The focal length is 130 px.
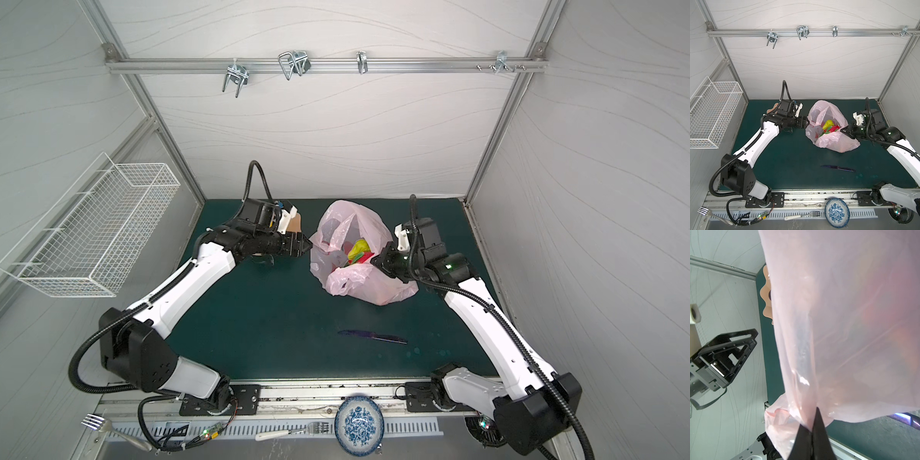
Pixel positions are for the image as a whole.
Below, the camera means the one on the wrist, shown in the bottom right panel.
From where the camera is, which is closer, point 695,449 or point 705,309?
point 695,449

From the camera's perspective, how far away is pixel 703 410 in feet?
1.905

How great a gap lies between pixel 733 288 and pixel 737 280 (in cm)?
5.7

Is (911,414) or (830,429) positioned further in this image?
(830,429)

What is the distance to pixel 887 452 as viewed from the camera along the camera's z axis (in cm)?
29.3

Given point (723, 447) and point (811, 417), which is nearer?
point (811, 417)

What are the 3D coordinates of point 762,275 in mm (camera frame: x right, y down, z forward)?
(-246, -381, 746)

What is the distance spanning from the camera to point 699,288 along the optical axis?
0.642 meters

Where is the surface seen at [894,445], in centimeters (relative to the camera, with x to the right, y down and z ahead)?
(19.8, 20.7, 28.1)

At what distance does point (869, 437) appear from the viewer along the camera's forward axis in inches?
12.76

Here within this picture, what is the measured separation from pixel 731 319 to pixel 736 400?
1.299 ft

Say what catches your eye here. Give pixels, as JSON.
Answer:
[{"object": "plastic bag", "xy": [880, 319]}]

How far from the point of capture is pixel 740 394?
673mm

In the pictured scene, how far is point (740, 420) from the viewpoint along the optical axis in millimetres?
665

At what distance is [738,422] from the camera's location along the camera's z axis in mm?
658

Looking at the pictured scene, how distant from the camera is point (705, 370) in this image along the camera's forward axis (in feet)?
0.732

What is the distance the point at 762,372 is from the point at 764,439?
361 mm

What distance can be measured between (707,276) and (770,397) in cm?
67.4
